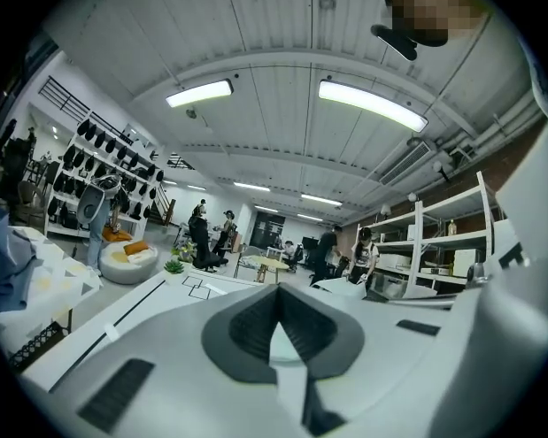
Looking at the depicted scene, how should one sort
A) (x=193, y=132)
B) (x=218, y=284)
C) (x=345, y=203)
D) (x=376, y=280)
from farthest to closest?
(x=345, y=203), (x=193, y=132), (x=376, y=280), (x=218, y=284)

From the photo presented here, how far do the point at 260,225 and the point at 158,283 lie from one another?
4689 millimetres

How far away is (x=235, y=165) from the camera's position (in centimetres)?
382.9

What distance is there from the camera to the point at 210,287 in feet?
1.628

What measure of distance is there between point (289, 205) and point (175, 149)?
4.021 meters

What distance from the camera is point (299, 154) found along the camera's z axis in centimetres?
267.0

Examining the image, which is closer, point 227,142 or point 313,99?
point 313,99

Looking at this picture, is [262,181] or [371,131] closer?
[371,131]

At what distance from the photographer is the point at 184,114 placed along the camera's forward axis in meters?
2.016

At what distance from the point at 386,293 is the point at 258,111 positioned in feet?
11.578

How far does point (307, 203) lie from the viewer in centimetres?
454.4

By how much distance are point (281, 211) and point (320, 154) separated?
104.17 inches

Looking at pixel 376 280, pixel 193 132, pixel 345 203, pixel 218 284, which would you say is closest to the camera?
pixel 218 284

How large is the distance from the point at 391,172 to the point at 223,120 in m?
3.306

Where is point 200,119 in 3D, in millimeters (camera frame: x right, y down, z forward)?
(-1494, -2027, 2141)

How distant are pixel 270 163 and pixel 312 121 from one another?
5.393ft

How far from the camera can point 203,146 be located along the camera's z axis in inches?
121.23

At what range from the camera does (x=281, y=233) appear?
4977 mm

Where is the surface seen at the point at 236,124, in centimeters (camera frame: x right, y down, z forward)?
(-71.3, -180.9, 219.6)

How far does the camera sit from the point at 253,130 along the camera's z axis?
7.525 ft

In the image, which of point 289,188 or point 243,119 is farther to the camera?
point 289,188

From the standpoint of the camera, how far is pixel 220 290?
1.625 ft

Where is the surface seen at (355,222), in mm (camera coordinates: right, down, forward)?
(3001, 131, 4476)
